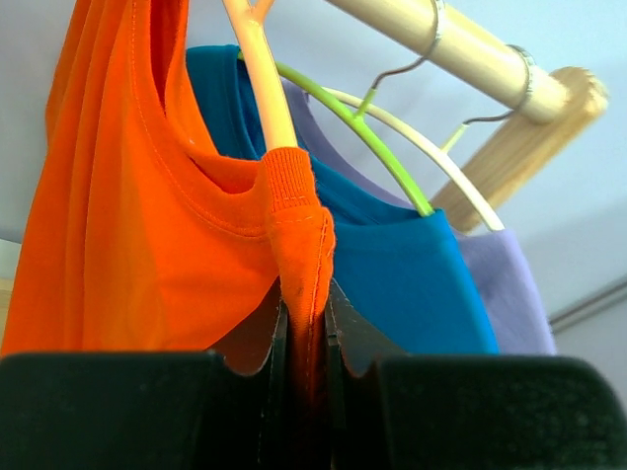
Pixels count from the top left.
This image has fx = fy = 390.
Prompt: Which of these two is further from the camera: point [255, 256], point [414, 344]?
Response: Point [414, 344]

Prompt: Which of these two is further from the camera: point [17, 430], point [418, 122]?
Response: Point [418, 122]

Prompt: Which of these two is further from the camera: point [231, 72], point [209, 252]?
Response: Point [231, 72]

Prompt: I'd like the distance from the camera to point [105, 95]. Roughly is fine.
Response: 192 millimetres

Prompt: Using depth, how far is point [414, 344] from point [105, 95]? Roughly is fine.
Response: 228 millimetres

